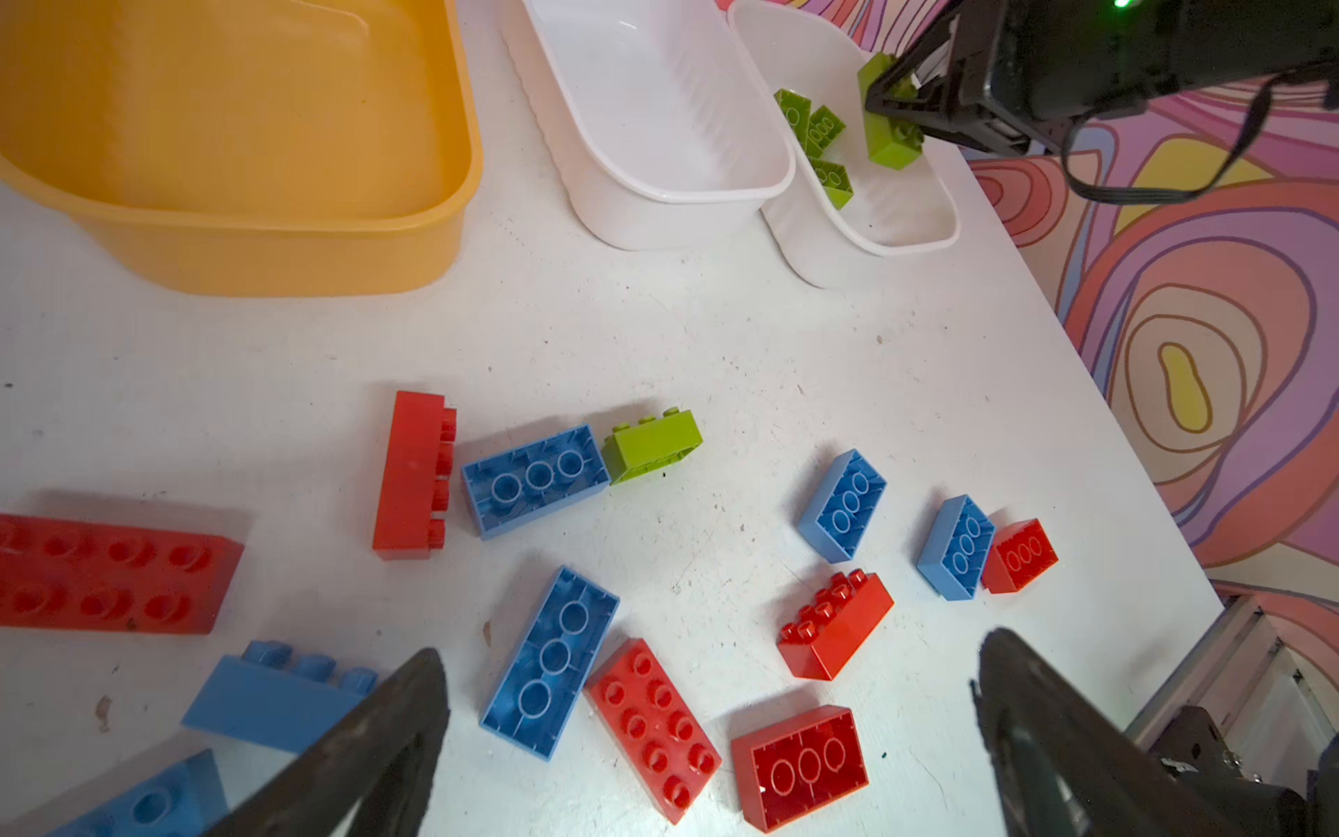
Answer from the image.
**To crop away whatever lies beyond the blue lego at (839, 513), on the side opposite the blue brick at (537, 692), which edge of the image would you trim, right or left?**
Right

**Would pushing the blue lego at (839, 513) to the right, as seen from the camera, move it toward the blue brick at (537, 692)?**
No

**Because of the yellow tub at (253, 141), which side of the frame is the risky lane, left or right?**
Left

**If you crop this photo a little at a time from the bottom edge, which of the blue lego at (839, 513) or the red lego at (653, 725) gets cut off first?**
The red lego

